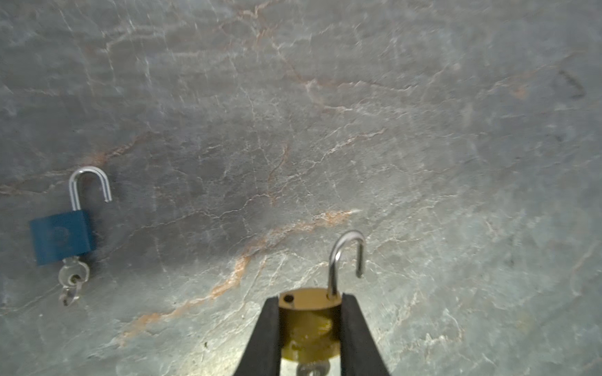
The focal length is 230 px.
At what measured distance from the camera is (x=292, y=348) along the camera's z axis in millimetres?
69

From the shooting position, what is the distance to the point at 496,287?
0.692 ft

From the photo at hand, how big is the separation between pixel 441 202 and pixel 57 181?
0.927 ft

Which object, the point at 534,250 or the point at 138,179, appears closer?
the point at 138,179

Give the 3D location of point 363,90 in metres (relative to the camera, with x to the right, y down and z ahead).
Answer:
(0.054, -0.079, 0.197)

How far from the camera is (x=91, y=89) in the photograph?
154 mm

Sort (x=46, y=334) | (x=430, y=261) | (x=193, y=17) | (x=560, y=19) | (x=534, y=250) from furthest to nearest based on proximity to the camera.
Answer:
1. (x=560, y=19)
2. (x=534, y=250)
3. (x=430, y=261)
4. (x=193, y=17)
5. (x=46, y=334)

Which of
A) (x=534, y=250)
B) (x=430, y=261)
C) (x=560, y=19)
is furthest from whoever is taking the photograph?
(x=560, y=19)

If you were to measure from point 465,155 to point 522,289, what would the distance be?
0.422 feet

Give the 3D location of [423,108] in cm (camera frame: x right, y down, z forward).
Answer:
(11.2, -6.8, 20.9)

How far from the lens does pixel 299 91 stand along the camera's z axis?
0.184 m

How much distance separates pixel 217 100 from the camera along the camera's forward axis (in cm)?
17.0

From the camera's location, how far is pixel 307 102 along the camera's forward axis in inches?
7.29

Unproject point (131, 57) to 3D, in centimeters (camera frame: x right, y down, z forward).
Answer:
(-11.8, -8.5, 16.0)

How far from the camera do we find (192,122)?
0.544 feet

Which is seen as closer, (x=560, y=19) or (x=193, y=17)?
(x=193, y=17)

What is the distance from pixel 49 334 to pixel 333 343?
174 mm

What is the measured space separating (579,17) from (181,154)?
18.36 inches

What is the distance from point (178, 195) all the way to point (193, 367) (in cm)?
10.5

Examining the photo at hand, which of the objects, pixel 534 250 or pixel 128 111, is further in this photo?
pixel 534 250

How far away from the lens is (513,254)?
0.218 metres

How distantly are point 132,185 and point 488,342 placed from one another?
30.7cm

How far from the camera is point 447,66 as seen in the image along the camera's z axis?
0.218m
